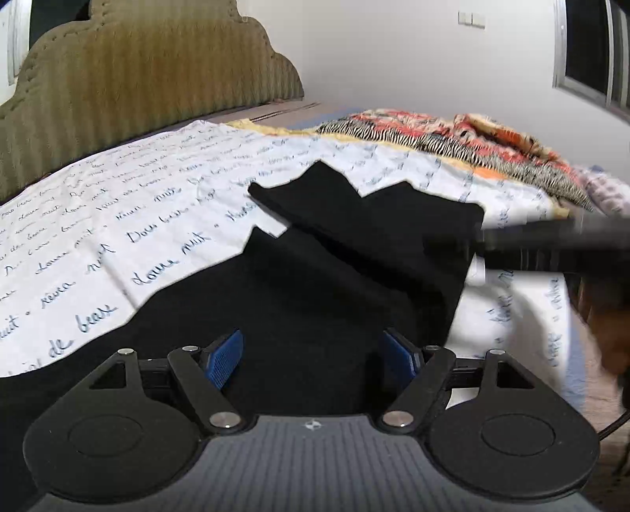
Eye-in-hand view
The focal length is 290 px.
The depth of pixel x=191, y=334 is 6.3 in.
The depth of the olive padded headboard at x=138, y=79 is 33.9 in.
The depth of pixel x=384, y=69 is 62.9 in.
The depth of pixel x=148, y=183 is 15.3 in.
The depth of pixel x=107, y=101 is 31.0 in.
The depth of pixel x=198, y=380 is 3.0 in.
